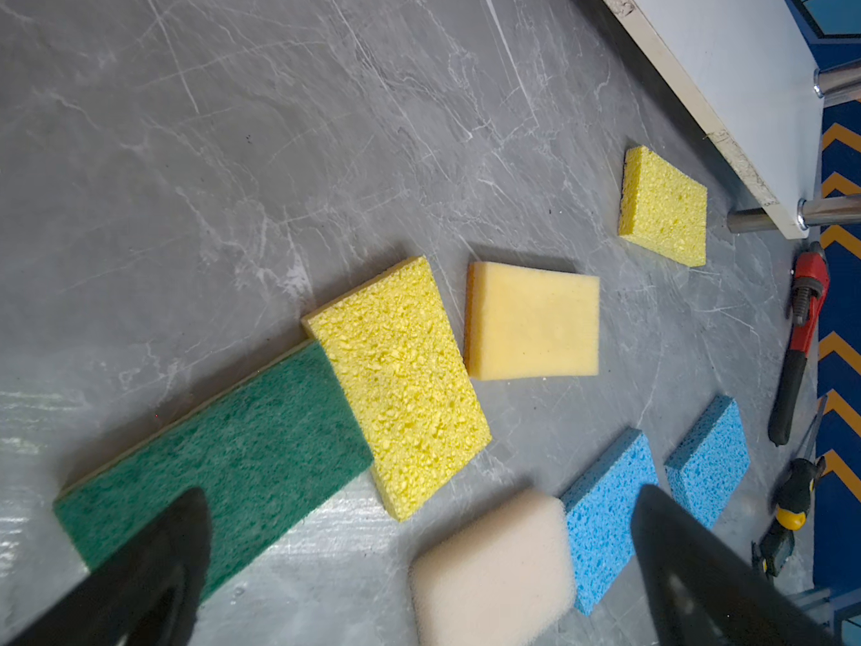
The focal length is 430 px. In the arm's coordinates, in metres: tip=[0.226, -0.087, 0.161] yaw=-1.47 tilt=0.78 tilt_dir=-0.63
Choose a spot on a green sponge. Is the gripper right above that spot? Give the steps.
Green sponge: pixel (235, 454)
Spot straight below the gripper: (274, 401)
Gap right in the picture: about -0.016 m
Gap up in the picture: about -0.019 m
Picture right, in the arm's axes = (cos(yaw), sin(yaw)) = (cos(-1.47), sin(-1.47)) = (0.101, -0.995)
Picture up, in the arm's axes = (-sin(yaw), cos(yaw)) = (0.995, 0.101)
Move = gap right * picture right + gap up * picture up = -0.016 * (0.101, -0.995) + (-0.019) * (0.995, 0.101) = (-0.021, 0.014) m
Target = tip + move = (0.226, -0.087) + (-0.021, 0.014) = (0.205, -0.073) m
Distance to move = sqrt((-0.021)^2 + 0.014^2) = 0.025 m
Lined up (within 0.02 m)? 0.025 >= 0.02, so no
